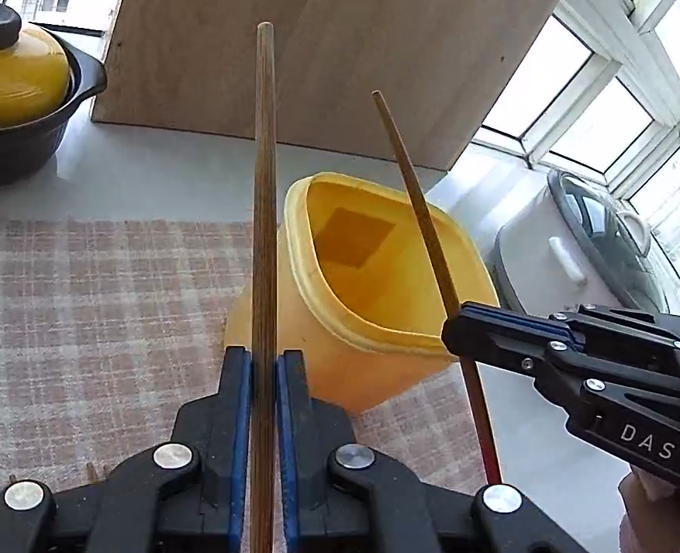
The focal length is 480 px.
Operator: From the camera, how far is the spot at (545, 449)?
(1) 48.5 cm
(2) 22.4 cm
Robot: (1) 48.5 cm
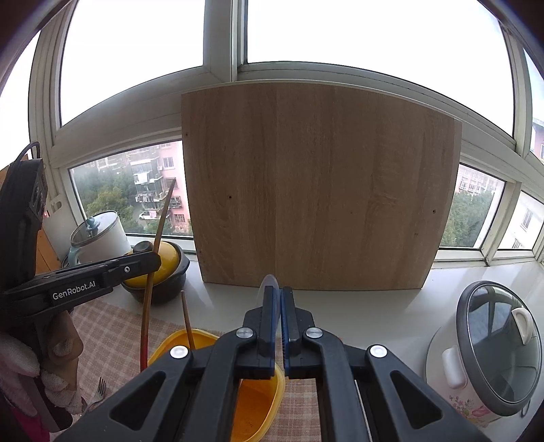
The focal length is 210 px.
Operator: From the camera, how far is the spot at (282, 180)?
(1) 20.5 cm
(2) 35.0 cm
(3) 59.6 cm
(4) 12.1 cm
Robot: (2) 35.0 cm
